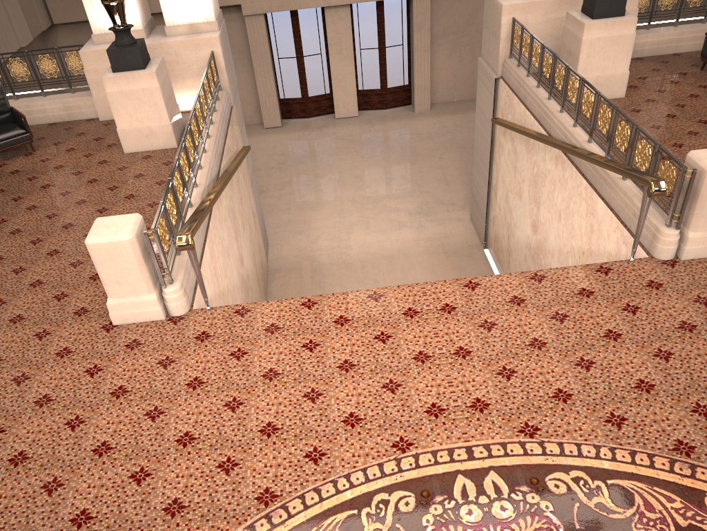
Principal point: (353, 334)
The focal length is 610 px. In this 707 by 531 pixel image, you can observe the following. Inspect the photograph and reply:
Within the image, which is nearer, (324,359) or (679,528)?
(679,528)

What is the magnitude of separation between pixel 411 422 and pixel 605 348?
159cm

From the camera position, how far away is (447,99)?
16.5m

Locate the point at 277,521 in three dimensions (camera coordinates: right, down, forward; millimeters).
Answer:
(-446, 1097, 3589)

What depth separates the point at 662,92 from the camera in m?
8.04

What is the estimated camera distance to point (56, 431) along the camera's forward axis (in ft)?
14.0

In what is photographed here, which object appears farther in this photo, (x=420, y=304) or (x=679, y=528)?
(x=420, y=304)

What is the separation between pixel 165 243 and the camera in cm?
508

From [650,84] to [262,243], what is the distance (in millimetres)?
6371

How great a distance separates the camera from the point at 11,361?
491cm

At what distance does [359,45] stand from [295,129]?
2622 mm

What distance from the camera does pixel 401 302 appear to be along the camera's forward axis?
16.7ft

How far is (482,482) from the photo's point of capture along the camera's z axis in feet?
12.1

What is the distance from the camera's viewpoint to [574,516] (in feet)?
11.3

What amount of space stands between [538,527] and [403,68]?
14751 millimetres

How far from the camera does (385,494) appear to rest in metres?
3.67

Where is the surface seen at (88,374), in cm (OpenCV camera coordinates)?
(-206, 30, 471)

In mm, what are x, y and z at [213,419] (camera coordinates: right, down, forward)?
(-976, 585, 4245)

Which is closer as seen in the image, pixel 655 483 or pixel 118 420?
pixel 655 483

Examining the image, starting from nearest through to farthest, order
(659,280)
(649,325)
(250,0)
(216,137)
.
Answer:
1. (649,325)
2. (659,280)
3. (216,137)
4. (250,0)

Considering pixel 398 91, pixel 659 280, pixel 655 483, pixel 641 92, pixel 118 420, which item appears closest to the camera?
pixel 655 483

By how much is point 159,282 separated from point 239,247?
3.04m

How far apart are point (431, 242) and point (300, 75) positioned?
23.6ft
